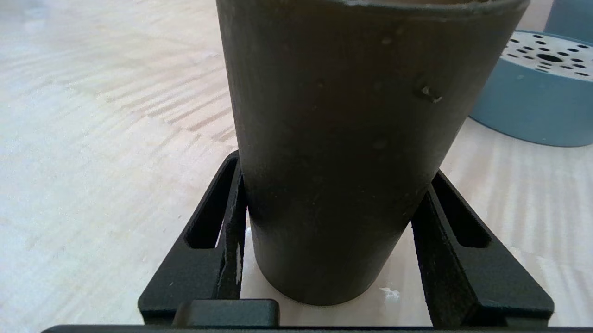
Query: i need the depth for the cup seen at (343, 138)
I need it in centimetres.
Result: 5.7 cm
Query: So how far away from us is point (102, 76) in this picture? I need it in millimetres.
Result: 325 mm
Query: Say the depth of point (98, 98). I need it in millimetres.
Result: 285 mm
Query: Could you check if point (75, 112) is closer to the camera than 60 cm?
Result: Yes
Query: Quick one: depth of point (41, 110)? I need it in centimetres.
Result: 26.6 cm
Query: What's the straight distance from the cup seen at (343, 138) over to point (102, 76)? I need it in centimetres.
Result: 35.9 cm
